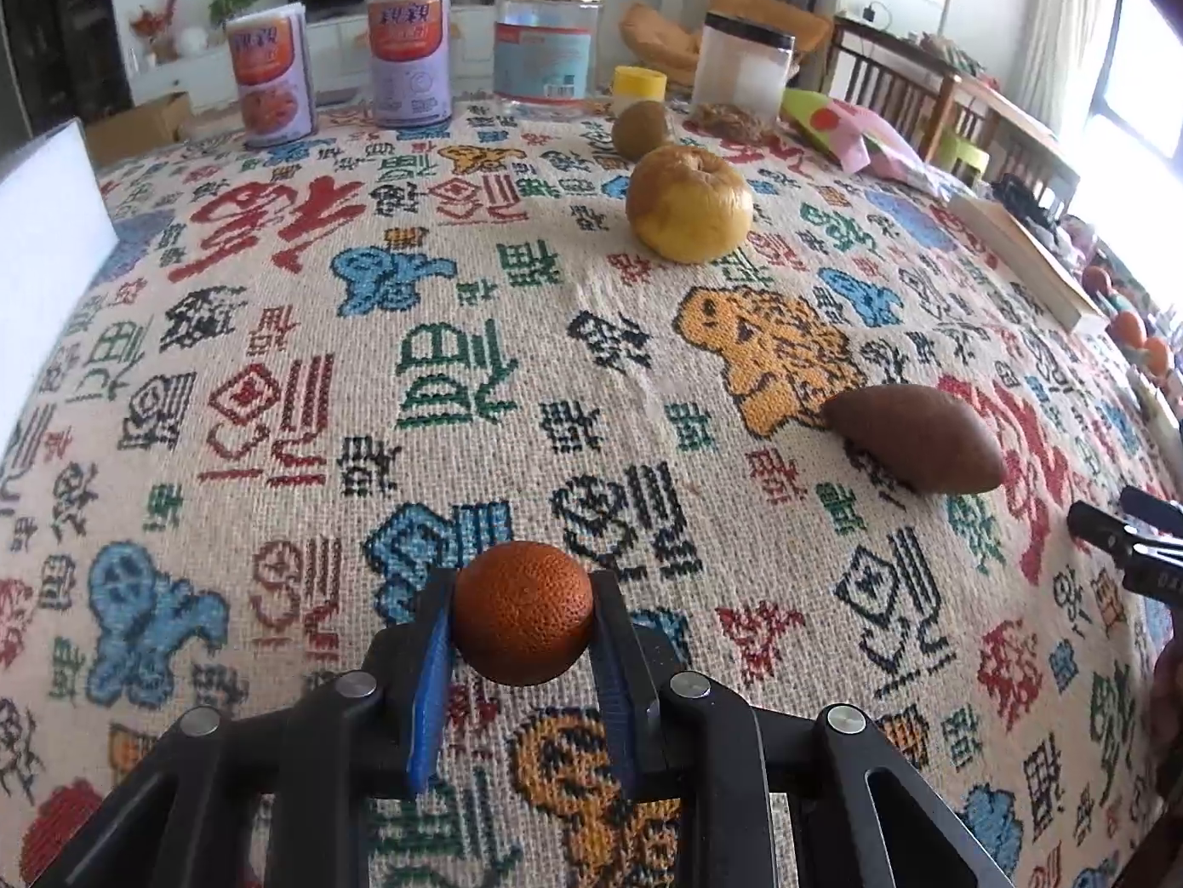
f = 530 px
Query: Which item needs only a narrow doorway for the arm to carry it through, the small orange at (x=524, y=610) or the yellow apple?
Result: the small orange
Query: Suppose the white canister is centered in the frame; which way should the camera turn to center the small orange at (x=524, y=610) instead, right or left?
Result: left
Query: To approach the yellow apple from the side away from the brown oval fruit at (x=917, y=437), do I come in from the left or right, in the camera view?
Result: left
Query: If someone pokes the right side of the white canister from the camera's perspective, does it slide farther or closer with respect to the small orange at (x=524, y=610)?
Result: closer
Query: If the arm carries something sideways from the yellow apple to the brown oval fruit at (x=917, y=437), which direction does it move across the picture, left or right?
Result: right
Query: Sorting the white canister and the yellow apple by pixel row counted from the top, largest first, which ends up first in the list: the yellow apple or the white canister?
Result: the yellow apple
